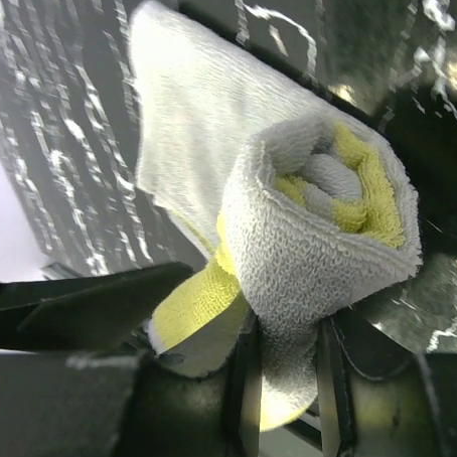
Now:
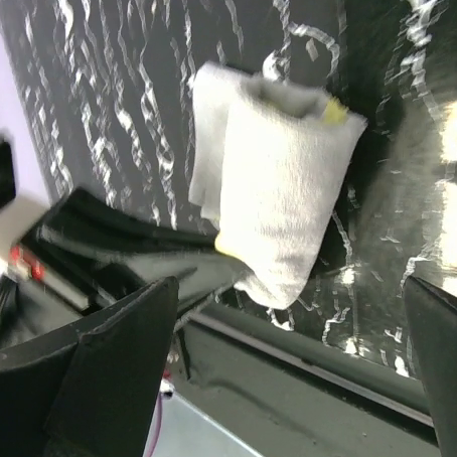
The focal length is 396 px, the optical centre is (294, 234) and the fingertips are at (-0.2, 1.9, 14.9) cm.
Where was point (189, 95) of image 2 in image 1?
[135, 98]
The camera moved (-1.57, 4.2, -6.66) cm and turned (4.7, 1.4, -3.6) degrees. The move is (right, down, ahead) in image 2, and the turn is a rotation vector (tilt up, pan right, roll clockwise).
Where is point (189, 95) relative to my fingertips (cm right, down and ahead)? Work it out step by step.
Same point in image 1: (135, 98)
Lens distortion: small
With the camera's turn undone = (135, 98) rotated by (-4.7, -1.4, 3.6) degrees = (136, 122)
Shift in x = 136 - 189 = -53 px
Pixels from centre = 136 - 294 = -158 px
Depth = (focal length * move right - pixels from centre * move ahead) / shift = (396 * (-1.57) - (-158) * (-6.66)) / (-53) = (-621.72 - 1052.28) / (-53) = -1674 / (-53) = 31.6 cm
Right of the camera ~ -8.4 cm
Down from the camera ~ -11.2 cm
Offset = (right, down, depth) - fingertips = (-8.4, -11.2, 31.6) - (-0.2, 1.9, 14.9) = (-8.2, -13.1, 16.7) cm
If I closed now, would that point be between the fingertips? no
